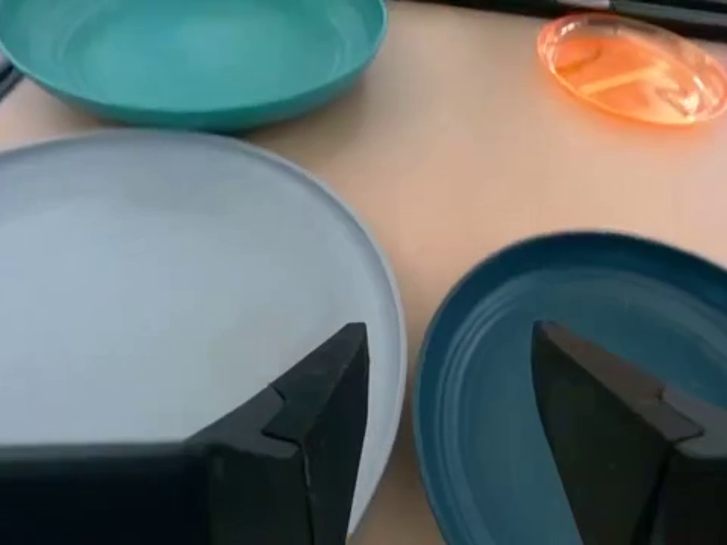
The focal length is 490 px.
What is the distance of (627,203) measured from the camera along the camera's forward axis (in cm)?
30.9

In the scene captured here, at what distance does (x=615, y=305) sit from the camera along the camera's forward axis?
0.778ft

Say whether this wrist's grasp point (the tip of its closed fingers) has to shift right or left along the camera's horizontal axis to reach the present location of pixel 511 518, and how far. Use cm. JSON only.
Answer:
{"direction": "right", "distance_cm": 3.6}

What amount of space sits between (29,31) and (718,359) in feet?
1.50

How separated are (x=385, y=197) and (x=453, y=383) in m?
0.14

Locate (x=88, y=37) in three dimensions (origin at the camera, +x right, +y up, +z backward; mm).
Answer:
(-199, 172, -372)

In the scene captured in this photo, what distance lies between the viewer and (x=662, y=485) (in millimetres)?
58

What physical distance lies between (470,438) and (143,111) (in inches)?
9.74

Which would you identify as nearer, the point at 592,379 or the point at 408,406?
the point at 592,379

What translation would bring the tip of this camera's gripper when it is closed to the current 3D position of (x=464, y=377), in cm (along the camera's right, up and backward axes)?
(2.5, -2.7, -10.2)

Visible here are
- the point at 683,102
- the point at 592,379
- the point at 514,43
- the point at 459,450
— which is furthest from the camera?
the point at 514,43

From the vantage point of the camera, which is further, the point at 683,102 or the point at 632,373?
the point at 683,102

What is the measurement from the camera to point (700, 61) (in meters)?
0.40

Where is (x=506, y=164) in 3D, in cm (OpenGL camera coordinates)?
(9.7, 7.3, -32.7)

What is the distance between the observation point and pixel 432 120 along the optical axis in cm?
35.4

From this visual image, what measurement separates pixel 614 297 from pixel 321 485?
0.703ft

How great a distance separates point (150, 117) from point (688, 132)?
381mm

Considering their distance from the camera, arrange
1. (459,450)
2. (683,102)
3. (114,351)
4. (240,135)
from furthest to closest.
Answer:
1. (683,102)
2. (240,135)
3. (114,351)
4. (459,450)

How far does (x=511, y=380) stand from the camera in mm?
215

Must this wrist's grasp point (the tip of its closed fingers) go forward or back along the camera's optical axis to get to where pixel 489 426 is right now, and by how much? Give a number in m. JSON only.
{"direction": "forward", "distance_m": 0.094}

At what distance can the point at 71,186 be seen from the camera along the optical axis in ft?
0.92

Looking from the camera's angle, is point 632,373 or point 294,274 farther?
point 294,274

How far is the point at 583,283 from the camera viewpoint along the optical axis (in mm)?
240

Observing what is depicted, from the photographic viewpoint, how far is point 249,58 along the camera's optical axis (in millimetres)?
375

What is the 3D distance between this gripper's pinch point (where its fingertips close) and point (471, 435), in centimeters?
10.6

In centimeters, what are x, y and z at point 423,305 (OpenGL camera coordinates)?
(3.1, -1.7, -25.4)

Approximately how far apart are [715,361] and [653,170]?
0.534ft
